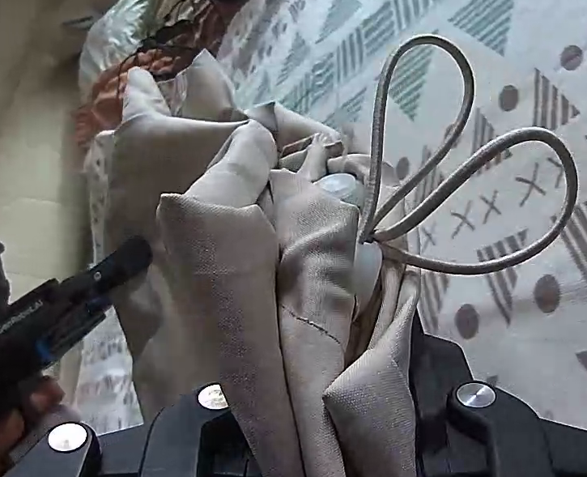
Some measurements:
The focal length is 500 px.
Prompt: How far away does the drawstring seen at column 439, row 151 sit from the point where this was shot? Answer in cm. Reply in plain English.
Response: The picture puts the drawstring seen at column 439, row 151 at a depth of 28.9 cm.

Prompt: How far away does the point at column 583, row 330 sit from the point where this was shot? Answer in cm. Reply in plain English.
Response: The picture puts the point at column 583, row 330 at a depth of 17.7 cm.

Prompt: How far away does the point at column 414, row 104 sit from the point where this was shot? Answer in cm. Reply in plain English.
Response: The picture puts the point at column 414, row 104 at a depth of 32.3 cm.

Prompt: How far away does the point at column 249, row 58 sit from the point where this was shot? Answer in cm. Reply in plain English.
Response: The picture puts the point at column 249, row 58 at a depth of 69.3 cm.

Prompt: How far away does the point at column 417, row 399 sit from the point where this was shot? Answer in cm. Reply in plain English.
Response: The picture puts the point at column 417, row 399 at a depth of 8.8 cm.

Prompt: How far away does the point at column 31, row 213 sit from the point where this was shot? Answer in cm. Reply in plain English.
Response: The picture puts the point at column 31, row 213 at a depth of 129.7 cm.

Prompt: Now find how far the point at column 31, row 213 is from the point at column 414, row 104. Answer in cm. Reply in plain English.
Response: A straight line from the point at column 414, row 104 to the point at column 31, row 213 would be 128.3 cm long.

Prompt: what is distance of the point at column 192, row 15 to the camera
Answer in cm. Reply in plain English.
Response: The camera sees the point at column 192, row 15 at a depth of 93.9 cm.

